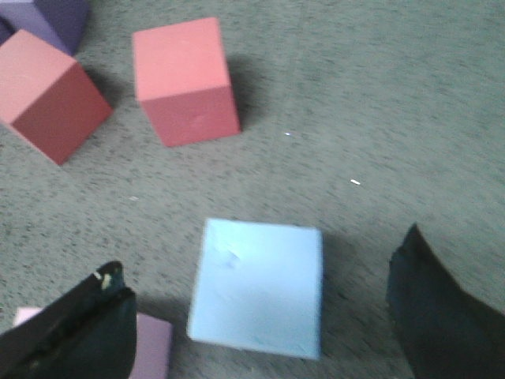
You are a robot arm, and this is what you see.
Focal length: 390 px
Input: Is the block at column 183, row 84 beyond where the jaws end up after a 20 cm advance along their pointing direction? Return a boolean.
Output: false
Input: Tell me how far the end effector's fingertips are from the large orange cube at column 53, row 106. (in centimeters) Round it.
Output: 22 cm
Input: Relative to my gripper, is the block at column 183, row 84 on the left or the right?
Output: left
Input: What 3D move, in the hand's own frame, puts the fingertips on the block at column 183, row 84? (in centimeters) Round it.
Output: left 5 cm, up 4 cm, forward 16 cm
